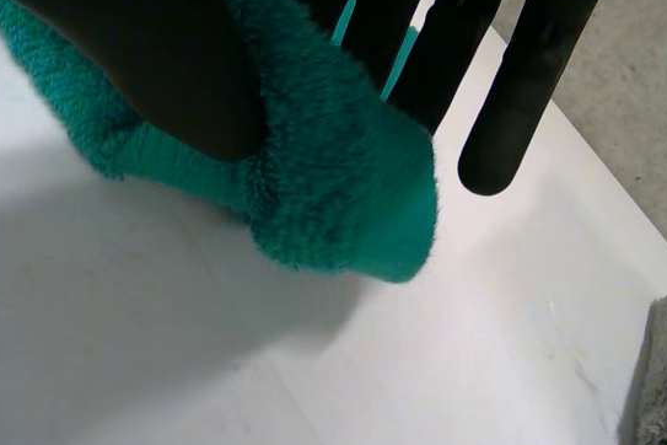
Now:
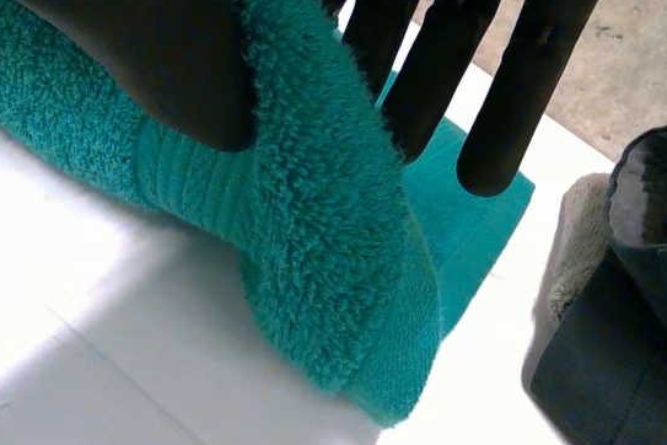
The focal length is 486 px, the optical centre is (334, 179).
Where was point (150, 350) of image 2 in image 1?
[323, 397]
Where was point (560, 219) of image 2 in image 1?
[647, 335]
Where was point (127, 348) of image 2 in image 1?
[306, 390]
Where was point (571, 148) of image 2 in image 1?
[658, 250]
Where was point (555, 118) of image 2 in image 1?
[647, 212]
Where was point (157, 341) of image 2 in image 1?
[329, 389]
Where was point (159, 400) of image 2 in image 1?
out of view
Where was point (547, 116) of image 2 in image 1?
[639, 207]
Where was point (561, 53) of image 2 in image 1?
on the gripper
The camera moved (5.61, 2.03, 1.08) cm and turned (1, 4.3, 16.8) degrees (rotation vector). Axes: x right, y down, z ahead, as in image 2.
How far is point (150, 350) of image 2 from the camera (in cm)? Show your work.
Match in image 1: (323, 397)
Lens distortion: small
With the camera's turn undone = (323, 397) rotated by (-1, -4.3, -16.8) degrees = (352, 406)
Shift in x = 352 − 150 = 202 px
Pixels from centre = 352 − 334 = 18 px
Depth = (focal length × move right − pixels from centre × move ahead) / shift = (486 × 5.61 − 18 × 1.08) / 202 = (2726.46 − 19.44) / 202 = 2707.02 / 202 = 13.4 cm
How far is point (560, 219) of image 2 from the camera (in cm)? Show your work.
Match in image 1: (647, 335)
Lens distortion: small
With the camera's turn undone = (647, 335) rotated by (-1, -4.3, -16.8) degrees = (630, 249)
Shift in x = 630 − 560 = 70 px
Pixels from centre = 630 − 334 = 296 px
Depth = (focal length × move right − pixels from centre × move ahead) / shift = (486 × 5.61 − 296 × 1.08) / 70 = (2726.46 − 319.68) / 70 = 2406.78 / 70 = 34.4 cm
